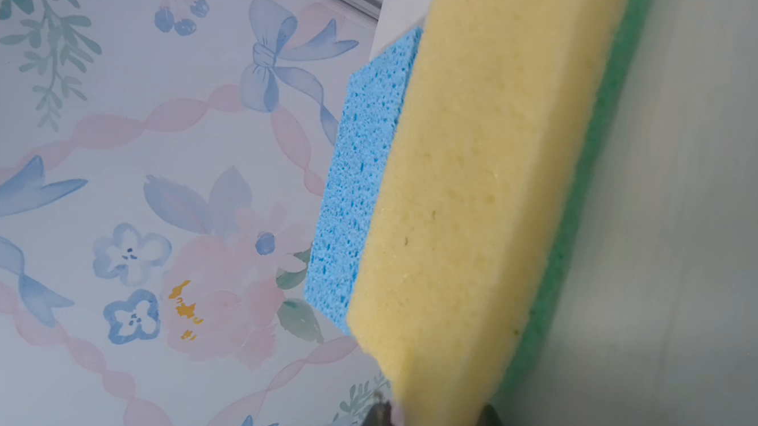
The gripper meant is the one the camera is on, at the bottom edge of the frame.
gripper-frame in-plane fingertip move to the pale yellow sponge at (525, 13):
0.9 inches to the right, 3.4 inches up
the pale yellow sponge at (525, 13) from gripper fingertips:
3.8 inches
